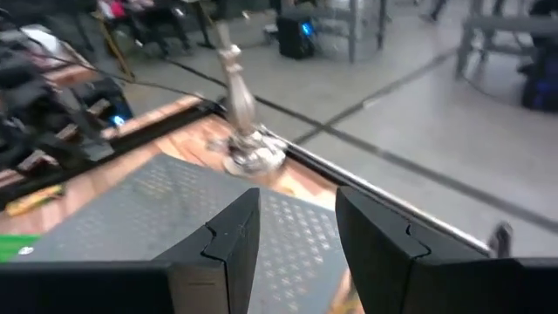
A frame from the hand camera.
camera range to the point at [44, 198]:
589 millimetres
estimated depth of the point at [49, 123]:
462 millimetres
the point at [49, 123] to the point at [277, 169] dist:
394 millimetres
